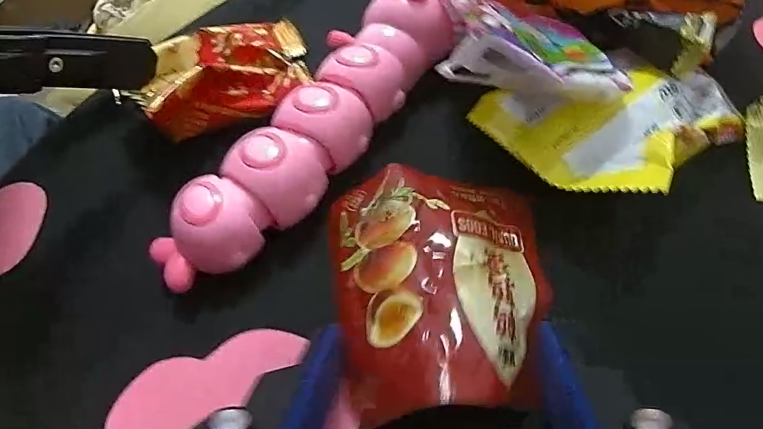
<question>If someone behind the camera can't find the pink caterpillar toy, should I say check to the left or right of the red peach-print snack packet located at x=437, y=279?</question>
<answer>left</answer>
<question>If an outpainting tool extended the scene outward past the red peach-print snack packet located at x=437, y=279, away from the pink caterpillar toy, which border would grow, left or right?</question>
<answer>right</answer>
